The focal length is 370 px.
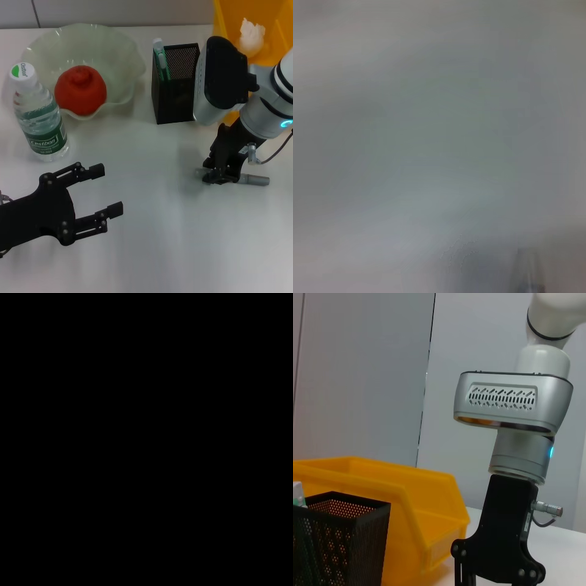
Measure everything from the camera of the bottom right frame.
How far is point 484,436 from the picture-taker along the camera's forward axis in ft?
3.01

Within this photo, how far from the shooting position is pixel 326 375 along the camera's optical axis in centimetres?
63.0

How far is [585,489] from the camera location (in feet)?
8.53

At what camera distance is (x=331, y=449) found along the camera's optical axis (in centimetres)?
65.9

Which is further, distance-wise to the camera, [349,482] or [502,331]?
[502,331]

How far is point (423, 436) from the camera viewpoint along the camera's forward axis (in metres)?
0.94

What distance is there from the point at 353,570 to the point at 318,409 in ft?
1.17

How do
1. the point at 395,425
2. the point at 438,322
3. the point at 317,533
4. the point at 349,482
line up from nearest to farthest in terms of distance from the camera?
the point at 317,533
the point at 349,482
the point at 395,425
the point at 438,322

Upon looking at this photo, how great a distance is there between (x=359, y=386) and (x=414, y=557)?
394 millimetres

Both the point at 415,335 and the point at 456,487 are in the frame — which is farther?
the point at 415,335

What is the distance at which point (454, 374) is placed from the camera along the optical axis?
927 mm

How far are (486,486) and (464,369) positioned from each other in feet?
0.97

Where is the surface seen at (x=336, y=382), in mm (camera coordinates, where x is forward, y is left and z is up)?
(650, 177, 98)

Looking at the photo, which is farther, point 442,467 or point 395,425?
point 442,467

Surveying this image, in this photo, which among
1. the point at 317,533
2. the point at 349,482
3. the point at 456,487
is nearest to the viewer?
the point at 317,533

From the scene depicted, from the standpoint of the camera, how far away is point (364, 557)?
343mm

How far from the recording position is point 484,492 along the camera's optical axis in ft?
3.02

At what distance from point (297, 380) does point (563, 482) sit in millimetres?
628

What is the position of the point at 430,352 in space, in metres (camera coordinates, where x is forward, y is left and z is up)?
(0.937, 0.022, 0.219)

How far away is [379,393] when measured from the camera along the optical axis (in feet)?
2.52

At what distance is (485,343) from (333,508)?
2.096 ft

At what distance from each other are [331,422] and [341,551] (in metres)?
0.37

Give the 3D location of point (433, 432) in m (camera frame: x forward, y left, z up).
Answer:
(0.938, 0.015, 0.019)
